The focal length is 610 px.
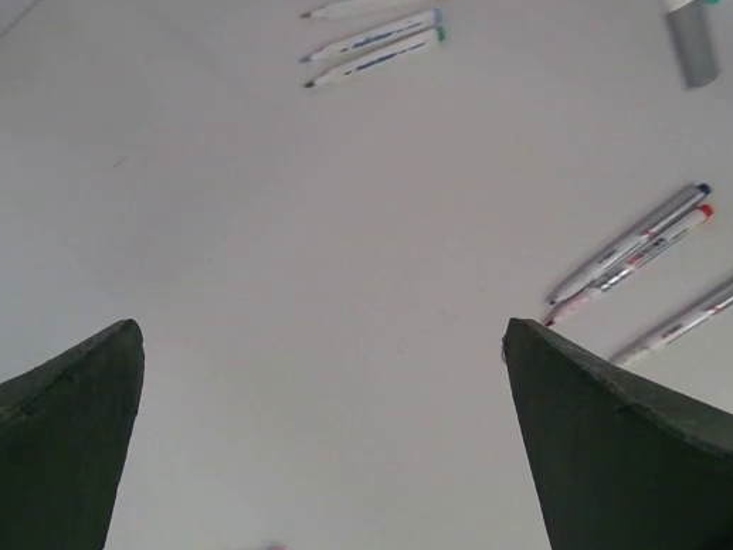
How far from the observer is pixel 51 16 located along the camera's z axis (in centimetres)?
50.5

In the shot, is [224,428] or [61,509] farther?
[224,428]

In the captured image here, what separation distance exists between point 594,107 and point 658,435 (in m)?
0.41

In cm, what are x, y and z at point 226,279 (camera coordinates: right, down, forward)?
(-10.3, 0.4, 44.0)

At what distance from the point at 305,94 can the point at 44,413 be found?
1.335ft

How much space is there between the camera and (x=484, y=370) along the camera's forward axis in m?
0.41

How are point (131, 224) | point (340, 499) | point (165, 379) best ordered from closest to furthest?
point (340, 499), point (165, 379), point (131, 224)

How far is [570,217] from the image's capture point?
16.83 inches

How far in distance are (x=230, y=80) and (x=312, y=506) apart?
1.065 ft

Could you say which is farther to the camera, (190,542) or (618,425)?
(190,542)

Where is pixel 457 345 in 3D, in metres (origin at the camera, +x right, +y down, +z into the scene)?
(0.060, 0.047, 0.415)

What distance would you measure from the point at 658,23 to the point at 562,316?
0.23 m

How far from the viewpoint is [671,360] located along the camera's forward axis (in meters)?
0.40

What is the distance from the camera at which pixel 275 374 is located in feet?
1.38

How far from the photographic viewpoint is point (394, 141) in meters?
0.45

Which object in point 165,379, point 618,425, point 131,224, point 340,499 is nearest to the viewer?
point 618,425

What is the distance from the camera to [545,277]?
42.0cm

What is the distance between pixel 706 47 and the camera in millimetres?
219

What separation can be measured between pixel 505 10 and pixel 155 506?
0.44 meters

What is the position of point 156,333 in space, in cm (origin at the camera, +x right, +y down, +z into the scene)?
(-15.3, 4.3, 43.6)

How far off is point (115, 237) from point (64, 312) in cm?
6.8

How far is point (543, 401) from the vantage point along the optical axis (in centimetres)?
12.7
